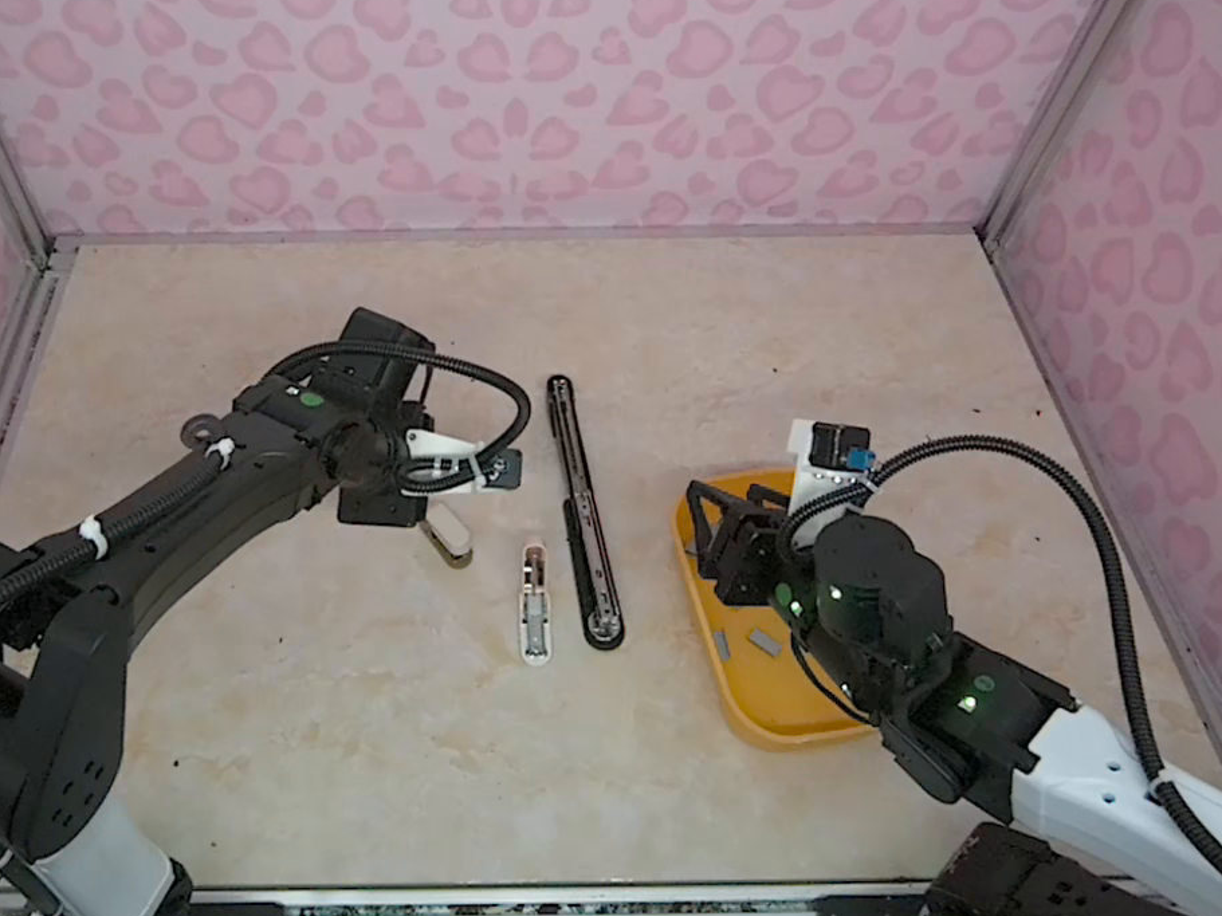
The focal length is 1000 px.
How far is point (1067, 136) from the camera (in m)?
1.128
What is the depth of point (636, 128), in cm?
115.0
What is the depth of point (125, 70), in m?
1.090
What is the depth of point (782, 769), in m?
0.838
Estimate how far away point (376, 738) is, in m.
0.856
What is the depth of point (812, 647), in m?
0.659
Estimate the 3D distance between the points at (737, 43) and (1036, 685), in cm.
71.2
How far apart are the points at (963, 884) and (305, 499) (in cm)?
50.4
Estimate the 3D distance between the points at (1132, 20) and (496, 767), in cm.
95.0
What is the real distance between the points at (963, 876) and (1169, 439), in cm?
55.0
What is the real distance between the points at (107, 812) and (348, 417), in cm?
26.1
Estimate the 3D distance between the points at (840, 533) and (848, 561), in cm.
2.3
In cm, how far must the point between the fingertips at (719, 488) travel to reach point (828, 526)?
18.1
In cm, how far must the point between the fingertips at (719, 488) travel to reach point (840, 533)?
18.7
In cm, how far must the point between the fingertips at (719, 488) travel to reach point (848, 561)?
20.6
